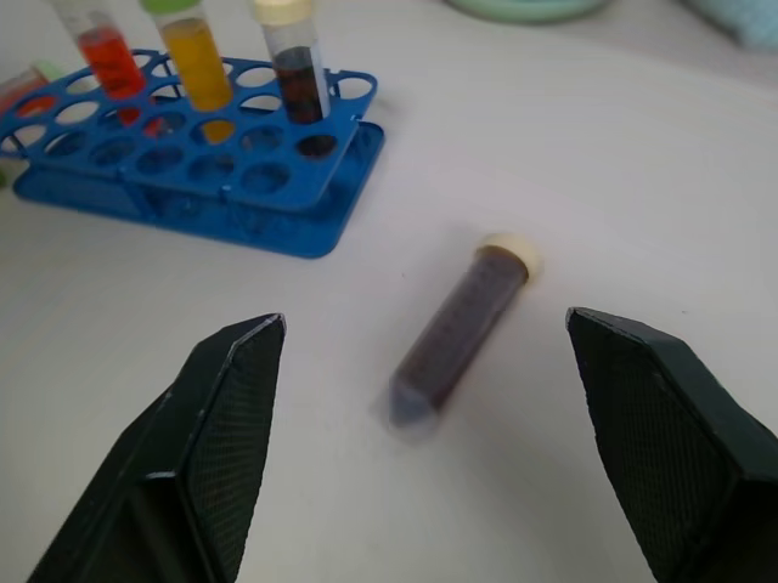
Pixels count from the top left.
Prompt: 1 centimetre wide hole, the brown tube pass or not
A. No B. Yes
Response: A. No

